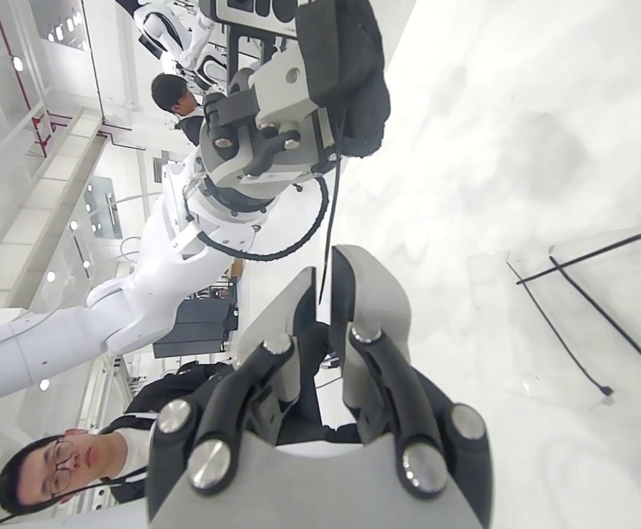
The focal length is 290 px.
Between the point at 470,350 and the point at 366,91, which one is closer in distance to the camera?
the point at 366,91

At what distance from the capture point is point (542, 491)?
0.630 feet

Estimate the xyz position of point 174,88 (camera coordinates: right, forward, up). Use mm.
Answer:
(-912, 1756, 1101)

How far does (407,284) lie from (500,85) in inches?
7.69

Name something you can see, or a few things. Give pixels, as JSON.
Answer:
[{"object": "thin black zip tie", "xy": [332, 206]}]

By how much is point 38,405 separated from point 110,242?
10.016 ft

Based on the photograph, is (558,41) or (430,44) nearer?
(558,41)

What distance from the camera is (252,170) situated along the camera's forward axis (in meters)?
0.15

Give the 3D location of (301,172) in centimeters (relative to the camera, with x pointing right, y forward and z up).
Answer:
(-1.3, 18.4, 6.0)

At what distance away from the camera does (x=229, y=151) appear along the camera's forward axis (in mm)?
150

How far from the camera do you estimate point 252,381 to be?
2.97 inches

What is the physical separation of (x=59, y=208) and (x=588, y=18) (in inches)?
259.05

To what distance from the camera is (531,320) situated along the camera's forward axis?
7.94 inches

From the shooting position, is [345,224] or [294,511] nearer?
[294,511]

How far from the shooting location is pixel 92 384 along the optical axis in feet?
14.66

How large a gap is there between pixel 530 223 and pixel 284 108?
193 millimetres

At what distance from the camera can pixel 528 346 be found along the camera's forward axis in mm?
203

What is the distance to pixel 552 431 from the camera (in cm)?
18.9
